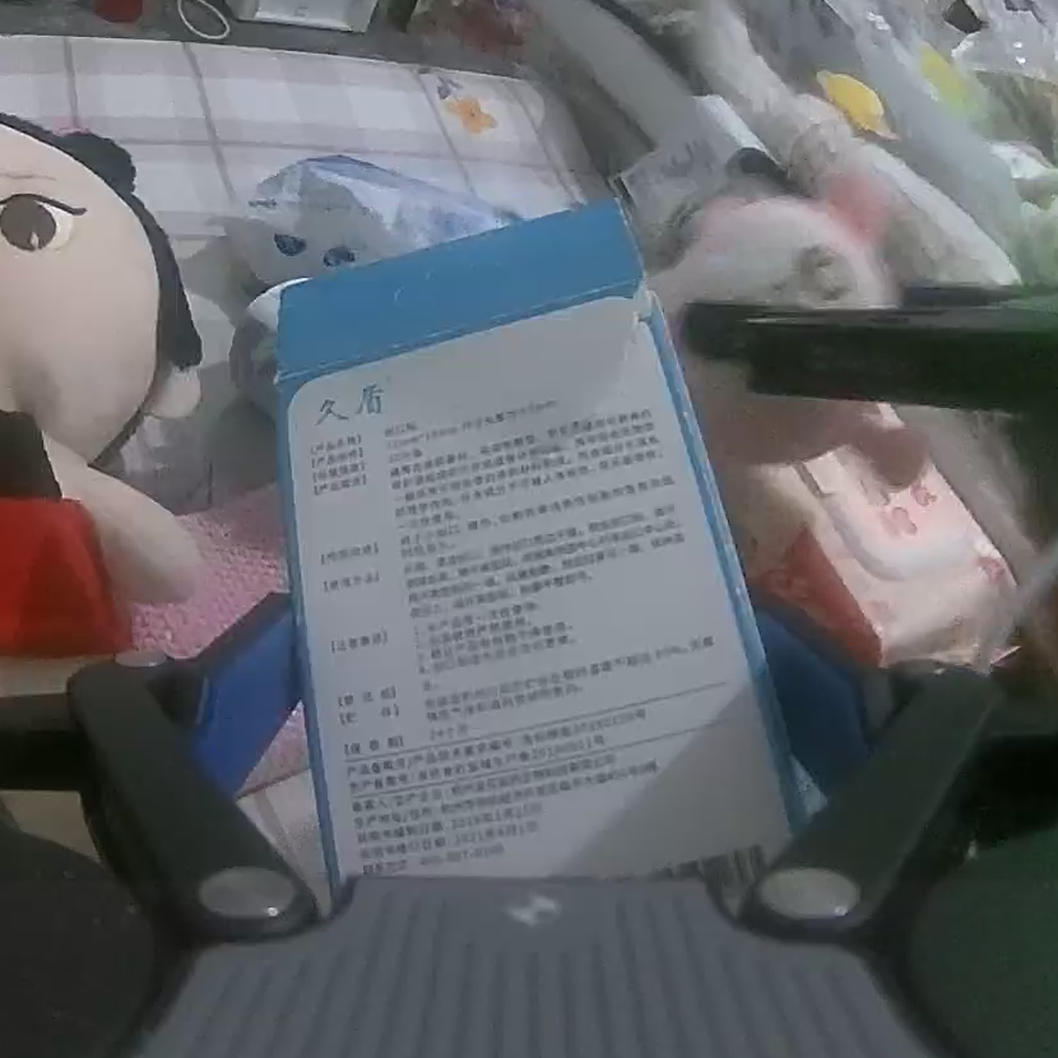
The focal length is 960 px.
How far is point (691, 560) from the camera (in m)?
0.14
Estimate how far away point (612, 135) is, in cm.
63.1
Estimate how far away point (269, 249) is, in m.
0.38
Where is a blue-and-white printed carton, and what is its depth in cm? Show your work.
Pixel: (523, 546)
Edge pixels: (298, 627), (721, 514)
Size in pixels = √((721 − 298)² + (627 − 514)²) = 438 px
Physical size ≈ 6.9 cm
Distance = focal length × physical size ÷ size in pixels = 960 × 6.9 ÷ 438 = 15.1 cm
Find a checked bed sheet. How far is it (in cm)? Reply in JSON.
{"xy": [268, 87], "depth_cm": 52.5}
